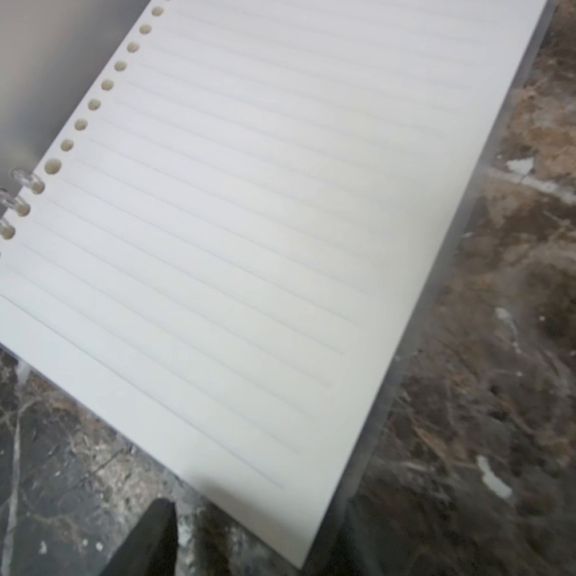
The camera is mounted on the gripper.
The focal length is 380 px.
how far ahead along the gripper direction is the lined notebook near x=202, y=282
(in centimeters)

About 5.1 cm along the axis.

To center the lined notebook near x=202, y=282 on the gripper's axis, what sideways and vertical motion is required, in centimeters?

You'd move 1.9 cm to the left and 3.7 cm up.

